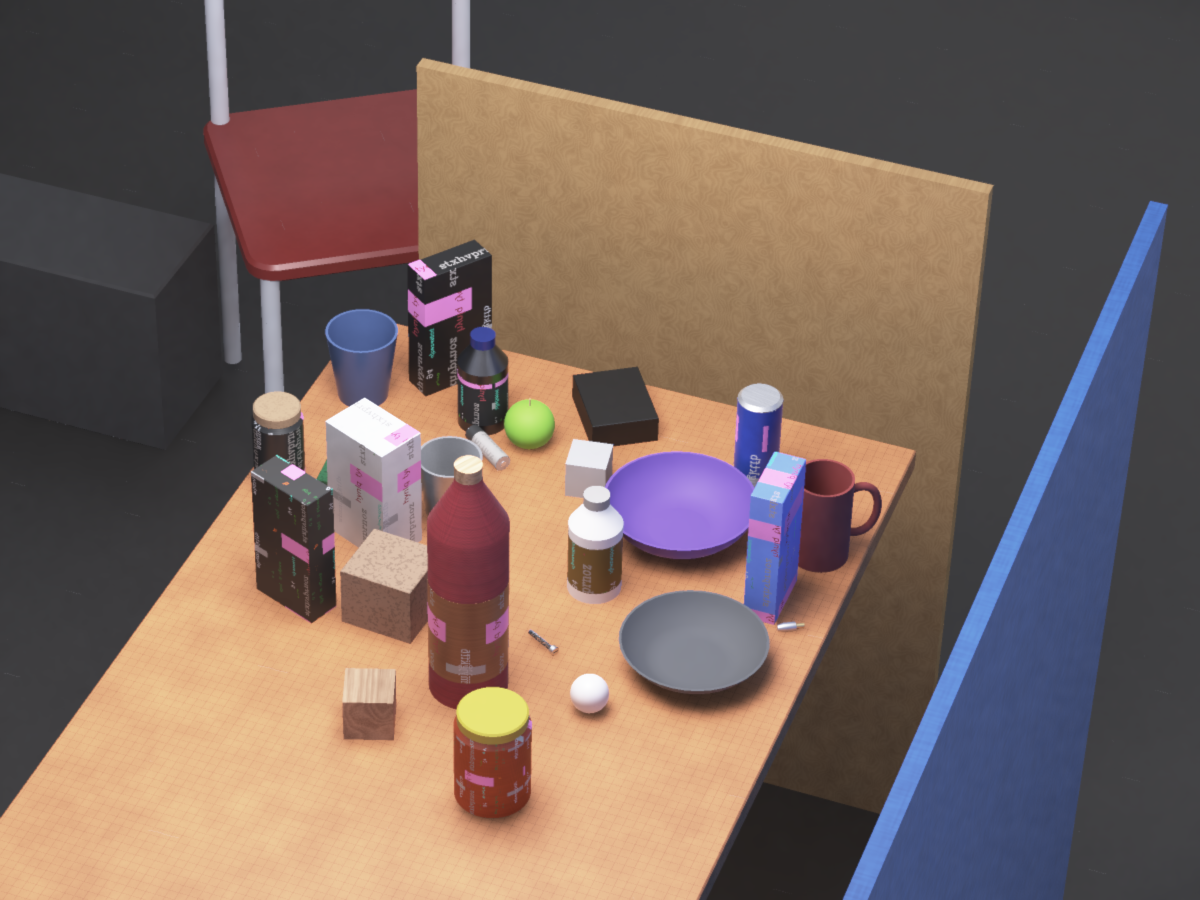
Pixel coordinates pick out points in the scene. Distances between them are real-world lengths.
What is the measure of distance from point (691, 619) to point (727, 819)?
0.31m

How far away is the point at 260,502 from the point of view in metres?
3.89

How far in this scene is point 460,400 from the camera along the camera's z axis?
4.20 m

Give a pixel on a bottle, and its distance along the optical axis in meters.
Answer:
(595, 549), 3.928 meters

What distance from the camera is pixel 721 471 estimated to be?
4.11 metres

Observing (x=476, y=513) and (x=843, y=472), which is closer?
(x=476, y=513)

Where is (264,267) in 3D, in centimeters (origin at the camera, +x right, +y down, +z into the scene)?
(-48.7, -26.5, 508.6)

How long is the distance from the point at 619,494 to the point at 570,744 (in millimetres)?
400

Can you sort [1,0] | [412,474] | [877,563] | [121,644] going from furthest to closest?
[1,0], [121,644], [877,563], [412,474]

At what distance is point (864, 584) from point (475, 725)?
112.0cm

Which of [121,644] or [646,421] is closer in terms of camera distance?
[646,421]

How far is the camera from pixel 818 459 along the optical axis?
401.3 cm

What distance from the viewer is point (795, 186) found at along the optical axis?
4.30 m

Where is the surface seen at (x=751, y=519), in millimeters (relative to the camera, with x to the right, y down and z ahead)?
(167, 77, 3876)

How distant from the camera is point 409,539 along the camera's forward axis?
4.04 metres

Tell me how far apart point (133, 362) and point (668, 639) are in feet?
5.56

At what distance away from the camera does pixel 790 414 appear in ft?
14.83

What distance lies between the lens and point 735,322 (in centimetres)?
446.2
